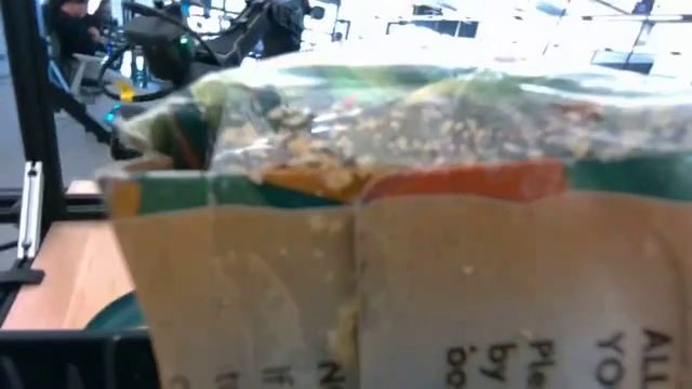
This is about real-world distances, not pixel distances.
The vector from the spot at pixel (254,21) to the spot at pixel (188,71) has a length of 20.5 cm.
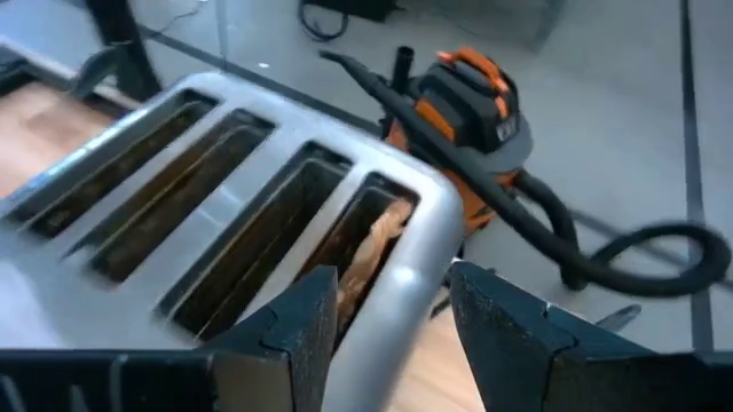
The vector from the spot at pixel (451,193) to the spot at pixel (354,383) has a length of 13.9 cm.
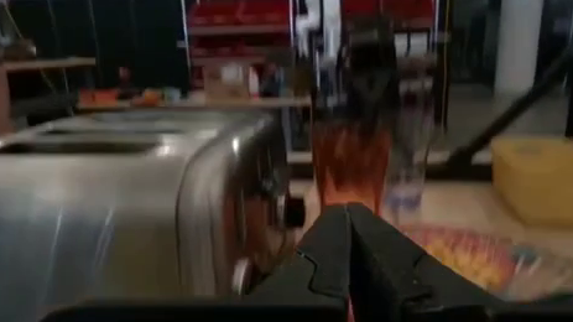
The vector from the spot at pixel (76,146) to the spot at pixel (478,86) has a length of 496.7 cm.
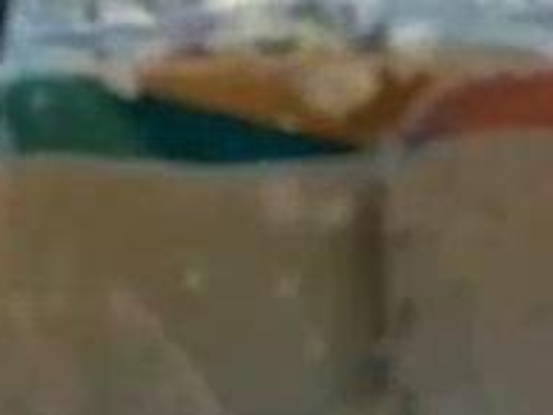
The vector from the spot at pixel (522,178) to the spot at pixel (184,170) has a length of 1.7 cm.
